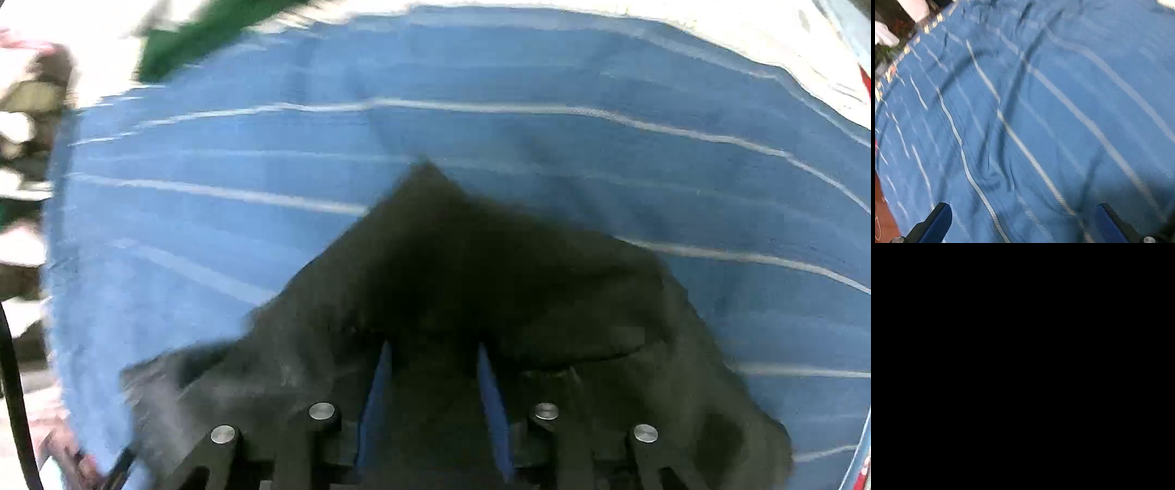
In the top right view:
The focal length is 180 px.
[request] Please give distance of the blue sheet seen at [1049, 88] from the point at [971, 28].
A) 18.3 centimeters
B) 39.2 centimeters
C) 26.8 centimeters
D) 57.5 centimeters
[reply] C) 26.8 centimeters
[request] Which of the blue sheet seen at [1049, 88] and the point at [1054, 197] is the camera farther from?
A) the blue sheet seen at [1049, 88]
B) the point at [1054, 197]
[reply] A) the blue sheet seen at [1049, 88]
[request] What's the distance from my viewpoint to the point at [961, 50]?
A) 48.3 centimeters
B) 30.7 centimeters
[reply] B) 30.7 centimeters
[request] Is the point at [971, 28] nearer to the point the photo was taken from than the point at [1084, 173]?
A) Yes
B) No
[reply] B) No
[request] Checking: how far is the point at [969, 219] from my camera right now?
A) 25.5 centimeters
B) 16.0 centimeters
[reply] B) 16.0 centimeters
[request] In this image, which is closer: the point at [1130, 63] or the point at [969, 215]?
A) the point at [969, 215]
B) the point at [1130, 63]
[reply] A) the point at [969, 215]
